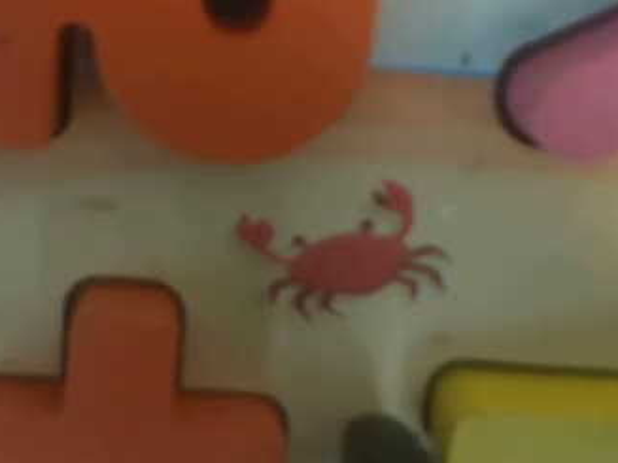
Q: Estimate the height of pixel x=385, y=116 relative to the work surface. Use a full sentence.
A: Measured up from the work surface, pixel x=385, y=116 is at 0 millimeters.
